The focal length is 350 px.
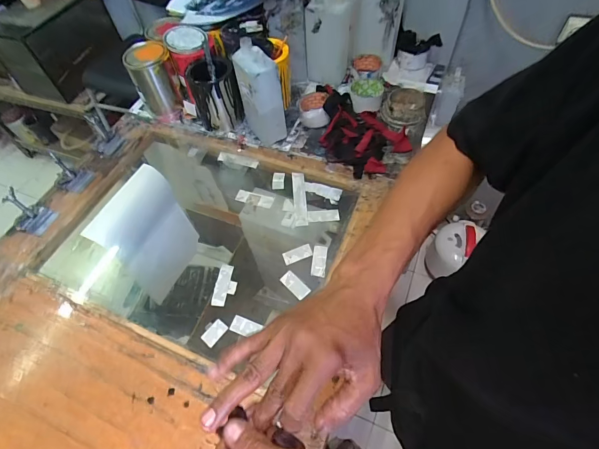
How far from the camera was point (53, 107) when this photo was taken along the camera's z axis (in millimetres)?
1301

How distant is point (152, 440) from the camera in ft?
1.66

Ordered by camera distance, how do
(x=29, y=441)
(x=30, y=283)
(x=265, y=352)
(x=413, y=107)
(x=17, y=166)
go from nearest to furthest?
1. (x=265, y=352)
2. (x=29, y=441)
3. (x=30, y=283)
4. (x=413, y=107)
5. (x=17, y=166)

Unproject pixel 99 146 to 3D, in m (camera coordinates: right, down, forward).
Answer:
(-0.480, -0.187, 0.813)

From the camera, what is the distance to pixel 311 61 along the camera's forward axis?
36.61 inches

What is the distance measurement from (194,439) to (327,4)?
33.72 inches

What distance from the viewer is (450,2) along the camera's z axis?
41.19 inches

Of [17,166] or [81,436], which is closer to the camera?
[81,436]

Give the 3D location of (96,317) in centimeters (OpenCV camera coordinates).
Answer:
(-35.7, 16.3, 60.6)

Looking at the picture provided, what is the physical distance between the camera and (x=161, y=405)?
53.3cm

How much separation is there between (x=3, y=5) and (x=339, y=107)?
129.2 centimetres

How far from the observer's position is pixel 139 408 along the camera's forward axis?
20.90 inches

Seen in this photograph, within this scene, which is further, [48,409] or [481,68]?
[481,68]

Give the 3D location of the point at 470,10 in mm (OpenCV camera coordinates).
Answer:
(479, -601, 976)

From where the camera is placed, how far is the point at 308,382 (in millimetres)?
269

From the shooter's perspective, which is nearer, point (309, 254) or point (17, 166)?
point (309, 254)

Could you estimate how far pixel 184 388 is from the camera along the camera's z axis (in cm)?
54.4

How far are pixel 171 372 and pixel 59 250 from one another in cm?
37.1

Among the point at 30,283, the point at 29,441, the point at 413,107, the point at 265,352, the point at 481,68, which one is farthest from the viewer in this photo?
the point at 481,68

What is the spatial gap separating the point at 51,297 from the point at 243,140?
505 millimetres

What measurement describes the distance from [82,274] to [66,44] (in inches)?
34.77

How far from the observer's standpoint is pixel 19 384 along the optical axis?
0.55 m

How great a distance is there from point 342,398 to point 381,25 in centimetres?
89.1
